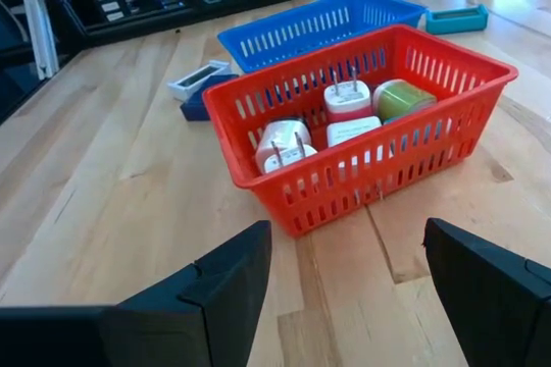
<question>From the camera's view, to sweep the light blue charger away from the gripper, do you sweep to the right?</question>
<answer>yes</answer>
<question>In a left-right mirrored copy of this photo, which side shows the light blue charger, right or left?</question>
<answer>left</answer>
